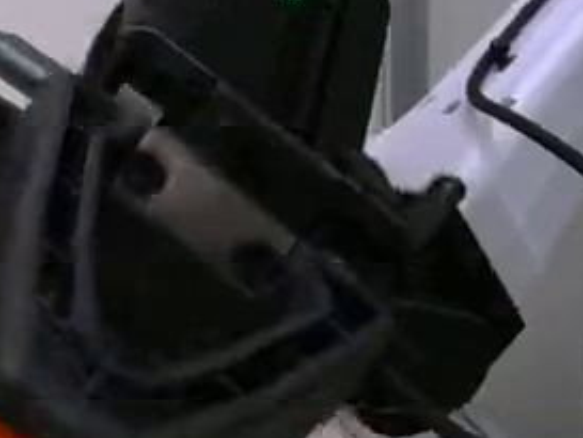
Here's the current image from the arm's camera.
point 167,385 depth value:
0.111 m
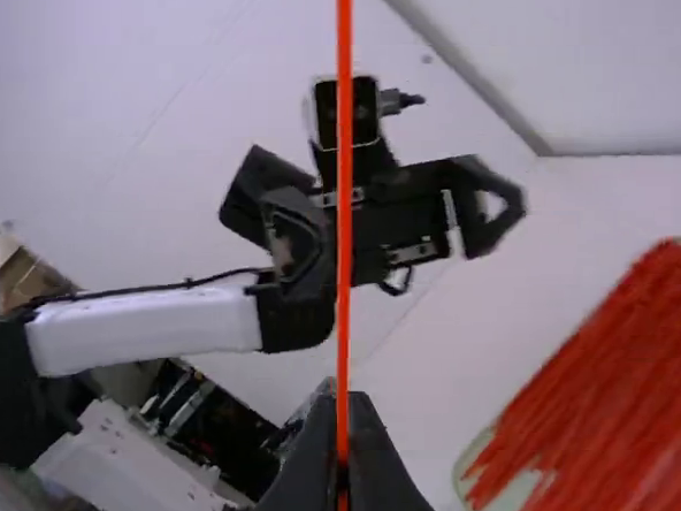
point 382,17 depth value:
0.823 m
